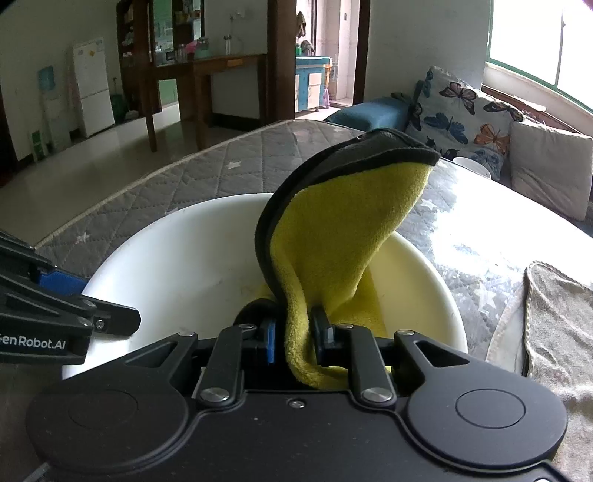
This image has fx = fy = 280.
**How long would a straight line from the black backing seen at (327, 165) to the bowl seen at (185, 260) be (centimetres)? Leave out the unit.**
12

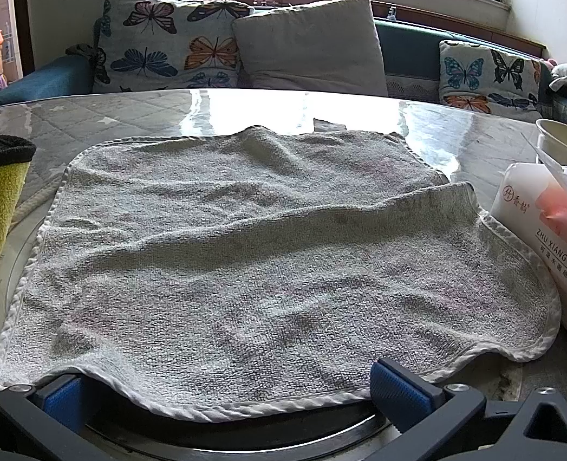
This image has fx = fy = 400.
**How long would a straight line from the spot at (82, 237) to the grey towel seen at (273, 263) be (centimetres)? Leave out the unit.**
11

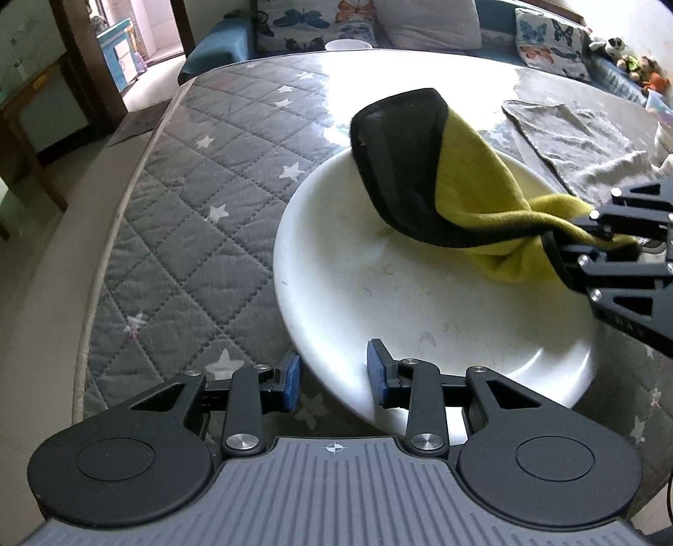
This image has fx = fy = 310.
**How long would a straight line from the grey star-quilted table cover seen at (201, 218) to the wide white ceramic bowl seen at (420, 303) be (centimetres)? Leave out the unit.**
19

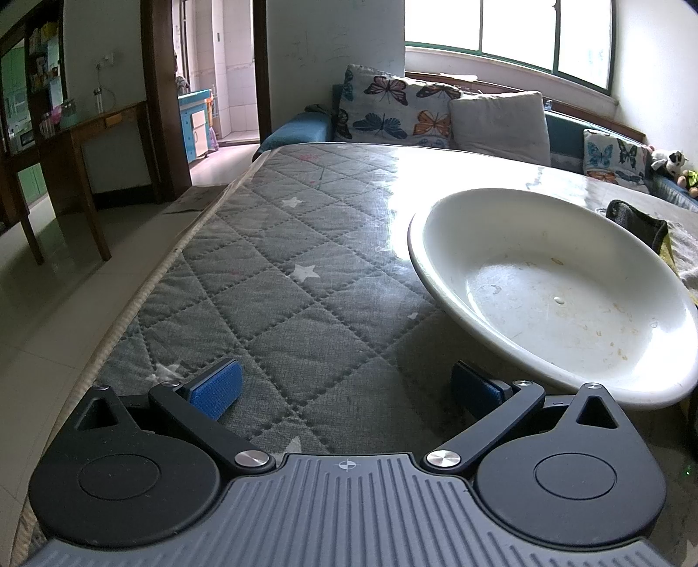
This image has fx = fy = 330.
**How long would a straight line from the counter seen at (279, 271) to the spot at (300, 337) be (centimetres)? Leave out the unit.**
7

